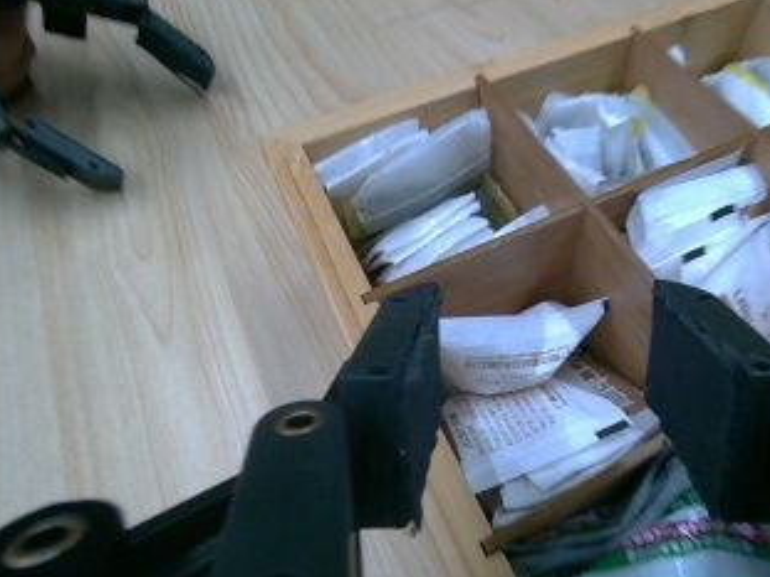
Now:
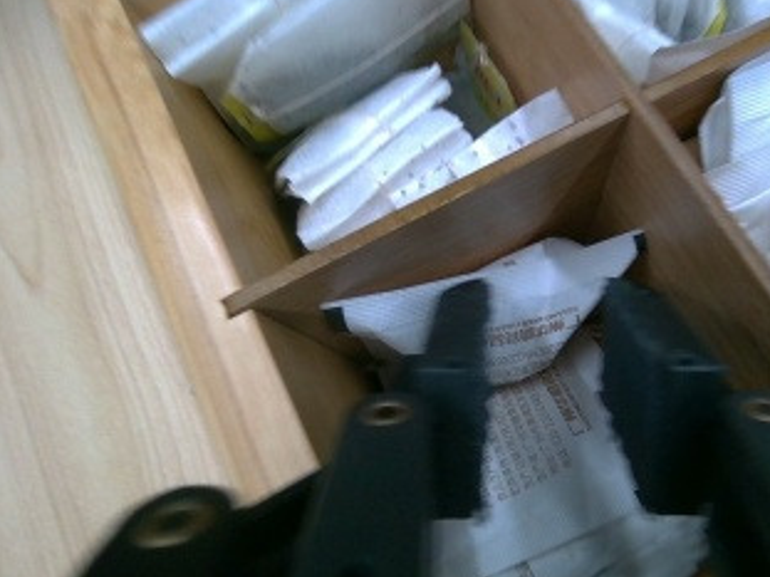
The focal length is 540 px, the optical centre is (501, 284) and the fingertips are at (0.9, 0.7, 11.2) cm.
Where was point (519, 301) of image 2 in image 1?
[529, 338]
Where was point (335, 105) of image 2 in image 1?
[405, 217]
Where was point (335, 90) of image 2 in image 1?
[406, 207]
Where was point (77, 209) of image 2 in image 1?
[202, 290]
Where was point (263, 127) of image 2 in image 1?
[359, 228]
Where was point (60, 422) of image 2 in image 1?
[172, 435]
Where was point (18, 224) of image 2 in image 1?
[158, 299]
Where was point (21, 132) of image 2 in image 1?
[167, 240]
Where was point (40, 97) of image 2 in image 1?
[183, 218]
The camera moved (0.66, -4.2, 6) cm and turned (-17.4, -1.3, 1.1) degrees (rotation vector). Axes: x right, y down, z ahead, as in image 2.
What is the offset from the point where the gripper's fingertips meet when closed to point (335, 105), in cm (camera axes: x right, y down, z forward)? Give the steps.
Same point in image 1: (405, 217)
Lens distortion: small
Corrected for the turn = (405, 217) rotated by (17.4, 1.3, -1.1) degrees = (407, 41)
Shift in x = 407 - 335 = 72 px
Pixels from centre = 407 - 501 = -94 px
Depth = (focal length * move right - pixels from centre * move ahead) / shift = (540 * 0.66 - (-94) * 6) / 72 = (356.4 - (-564)) / 72 = 920.4 / 72 = 12.8 cm
Right of the camera = (x - centre x) * depth / focal length = (335 - 501) * 12.8 / 540 = -3.9 cm
Down from the camera = (y - centre y) * depth / focal length = (105 - 284) * 12.8 / 540 = -4.2 cm
From the fingertips = (right, down, depth) - fingertips = (-3.9, -4.2, 12.8) - (0.9, 0.7, 11.2) = (-4.8, -4.9, 1.6) cm
Would closing now pinch that exact spot? no
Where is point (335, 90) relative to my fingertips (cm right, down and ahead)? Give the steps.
Same point in image 1: (406, 207)
Lens distortion: small
Corrected for the turn = (406, 207) rotated by (17.4, 1.3, -1.1) degrees = (407, 29)
Shift in x = 407 - 335 = 72 px
Pixels from centre = 407 - 501 = -94 px
Depth = (focal length * move right - pixels from centre * move ahead) / shift = (540 * 0.66 - (-94) * 6) / 72 = (356.4 - (-564)) / 72 = 920.4 / 72 = 12.8 cm
Right of the camera = (x - centre x) * depth / focal length = (335 - 501) * 12.8 / 540 = -3.9 cm
Down from the camera = (y - centre y) * depth / focal length = (90 - 284) * 12.8 / 540 = -4.6 cm
From the fingertips = (right, down, depth) - fingertips = (-3.9, -4.6, 12.8) - (0.9, 0.7, 11.2) = (-4.8, -5.3, 1.6) cm
Would closing now pinch that exact spot? no
